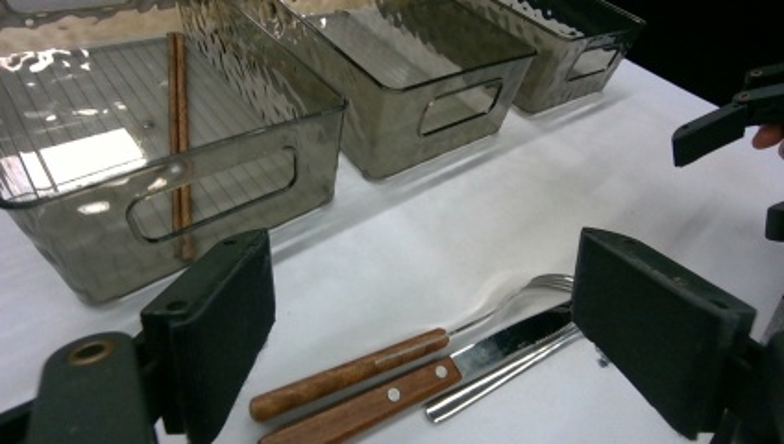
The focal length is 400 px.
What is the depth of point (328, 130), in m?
0.22
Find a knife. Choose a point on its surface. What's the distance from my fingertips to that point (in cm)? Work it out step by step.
Where the fingertips would meet: pixel (425, 248), depth: about 11.4 cm
Knife: pixel (367, 409), depth: about 18.1 cm
Forward = object depth - fingertip depth = 18.1 - 11.4 = 6.7 cm
Right of the fingertips: about -2.1 cm
Down from the fingertips: about 7.7 cm
Distance = sqrt(forward^2 + right^2 + down^2) = sqrt(6.7^2 + (-2.1)^2 + 7.7^2) = 10.4 cm
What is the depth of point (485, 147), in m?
0.35
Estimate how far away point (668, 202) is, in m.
0.34
